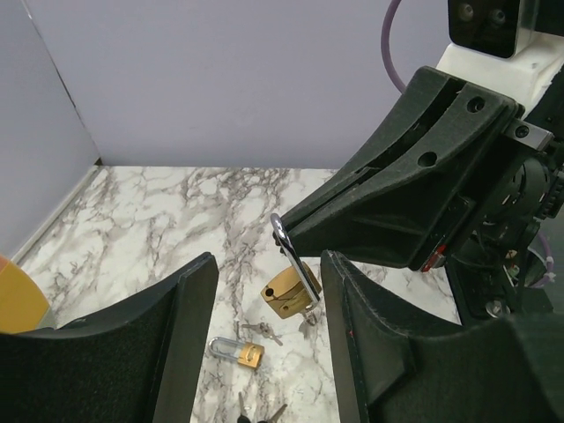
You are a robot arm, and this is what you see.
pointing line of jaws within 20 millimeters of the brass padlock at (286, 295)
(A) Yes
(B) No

B

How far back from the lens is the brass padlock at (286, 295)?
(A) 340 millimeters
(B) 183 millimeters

B

